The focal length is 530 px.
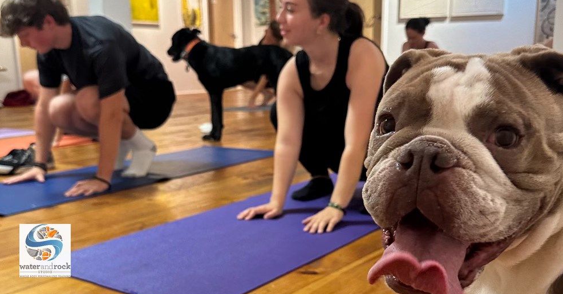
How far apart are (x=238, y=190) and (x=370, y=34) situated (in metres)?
5.05

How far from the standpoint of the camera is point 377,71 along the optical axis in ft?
5.97

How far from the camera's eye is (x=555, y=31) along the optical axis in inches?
90.4

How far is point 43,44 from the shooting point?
2209mm

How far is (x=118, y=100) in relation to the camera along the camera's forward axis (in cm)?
231

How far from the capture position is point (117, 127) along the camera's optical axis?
234 centimetres

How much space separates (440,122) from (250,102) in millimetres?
5518

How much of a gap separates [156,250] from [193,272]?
229mm

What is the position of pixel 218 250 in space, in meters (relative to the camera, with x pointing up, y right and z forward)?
(-0.30, -0.18, 1.53)

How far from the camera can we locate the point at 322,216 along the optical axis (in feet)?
5.79

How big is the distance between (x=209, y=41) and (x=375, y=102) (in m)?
7.83

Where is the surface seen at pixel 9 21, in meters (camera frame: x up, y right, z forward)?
(0.51, -1.10, 2.12)

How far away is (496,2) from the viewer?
497 cm

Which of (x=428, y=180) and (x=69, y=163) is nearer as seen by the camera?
(x=428, y=180)

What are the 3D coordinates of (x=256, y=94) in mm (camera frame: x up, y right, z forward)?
(611, -291, 6103)

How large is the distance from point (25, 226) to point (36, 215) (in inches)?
16.8

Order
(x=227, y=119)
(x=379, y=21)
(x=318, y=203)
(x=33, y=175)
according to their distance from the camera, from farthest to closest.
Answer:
(x=379, y=21)
(x=227, y=119)
(x=33, y=175)
(x=318, y=203)

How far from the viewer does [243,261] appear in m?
1.45

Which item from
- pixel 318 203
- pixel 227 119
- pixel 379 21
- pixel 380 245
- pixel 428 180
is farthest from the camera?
pixel 379 21

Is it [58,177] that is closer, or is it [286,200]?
[286,200]

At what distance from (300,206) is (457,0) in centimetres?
404

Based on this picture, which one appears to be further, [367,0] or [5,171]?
[367,0]

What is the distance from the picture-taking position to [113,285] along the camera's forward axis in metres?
1.30
